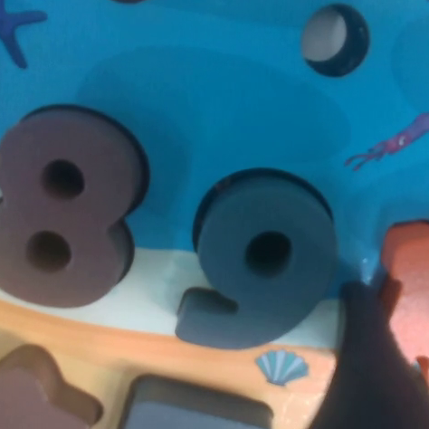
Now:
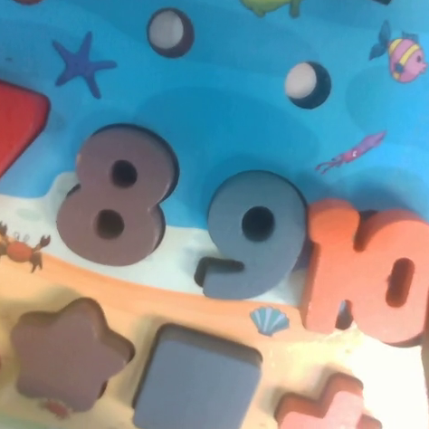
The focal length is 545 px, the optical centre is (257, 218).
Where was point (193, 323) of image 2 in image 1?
[178, 373]
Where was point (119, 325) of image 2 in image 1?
[80, 378]
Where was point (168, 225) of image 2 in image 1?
[139, 247]
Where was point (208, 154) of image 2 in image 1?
[190, 146]
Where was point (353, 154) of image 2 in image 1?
[400, 141]
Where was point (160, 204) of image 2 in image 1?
[124, 218]
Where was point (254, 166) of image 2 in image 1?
[257, 163]
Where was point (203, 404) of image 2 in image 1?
out of view
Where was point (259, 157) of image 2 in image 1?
[264, 150]
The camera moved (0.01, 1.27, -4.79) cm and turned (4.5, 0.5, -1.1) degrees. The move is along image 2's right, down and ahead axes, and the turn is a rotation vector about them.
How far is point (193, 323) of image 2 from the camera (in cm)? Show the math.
In image 1: (178, 373)
Lens distortion: small
Corrected for the turn = (178, 373) rotated by (-4.5, -0.5, 1.1) degrees = (168, 419)
Shift in y = 419 - 323 = 96 px
Pixels from centre = 419 - 218 = 201 px
Depth = (focal length * move down - pixels from centre * move ahead) / shift = (545 * 1.27 - 201 * (-4.79)) / 96 = (692.15 - (-962.79)) / 96 = 1654.94 / 96 = 17.2 cm
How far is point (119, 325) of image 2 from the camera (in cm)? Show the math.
In image 1: (80, 378)
Lens distortion: small
Corrected for the turn = (80, 378) rotated by (-4.5, -0.5, 1.1) degrees = (66, 423)
Shift in y = 423 - 325 = 98 px
Pixels from centre = 423 - 218 = 205 px
Depth = (focal length * move down - pixels from centre * move ahead) / shift = (545 * 1.27 - 205 * (-4.79)) / 98 = (692.15 - (-981.95)) / 98 = 1674.1 / 98 = 17.1 cm
